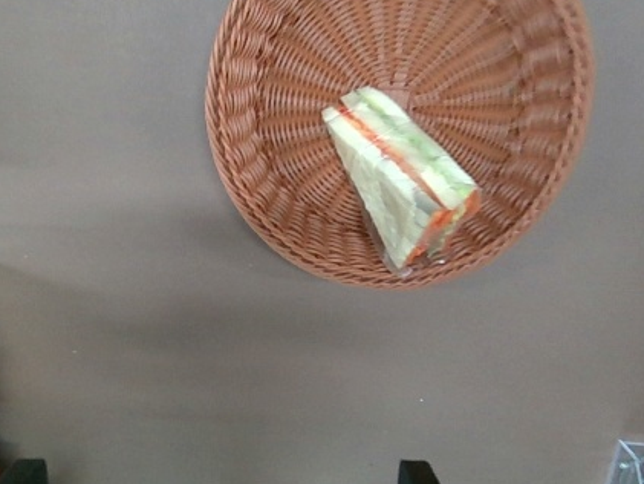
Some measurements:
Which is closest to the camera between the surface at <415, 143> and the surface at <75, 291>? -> The surface at <415, 143> is closer to the camera.
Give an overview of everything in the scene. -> A round brown woven basket sits near the top of a plain grey-brown surface, with a wrapped sandwich lying inside it. Two dark gripper tips show at the bottom edge, and part of a clear, shiny object peeks in at the bottom right corner.
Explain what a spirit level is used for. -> A spirit level is used to check whether a surface is perfectly horizontal or vertical.
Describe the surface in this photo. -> It is a plain, smooth-looking grey-brown surface with soft shadows and a few tiny pale specks.
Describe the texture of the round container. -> It has a woven wicker texture, with strands radiating from the centre and a braided-looking rim.
